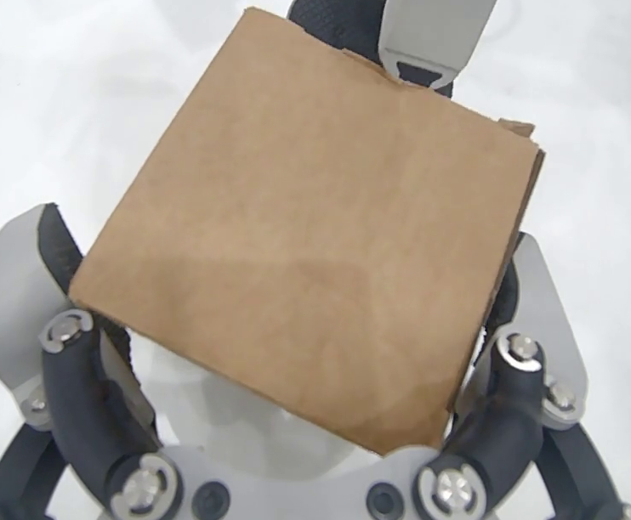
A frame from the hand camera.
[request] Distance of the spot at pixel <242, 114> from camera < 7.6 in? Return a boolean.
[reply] True
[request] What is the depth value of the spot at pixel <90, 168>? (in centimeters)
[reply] Roughly 16.9 cm.
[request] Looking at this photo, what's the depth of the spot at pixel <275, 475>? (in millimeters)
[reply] Roughly 149 mm.
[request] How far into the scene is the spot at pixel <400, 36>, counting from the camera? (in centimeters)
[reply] Roughly 8.0 cm.
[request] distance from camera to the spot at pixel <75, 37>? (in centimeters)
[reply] Roughly 18.5 cm.
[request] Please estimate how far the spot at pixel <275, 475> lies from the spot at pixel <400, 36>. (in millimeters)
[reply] Roughly 144 mm.
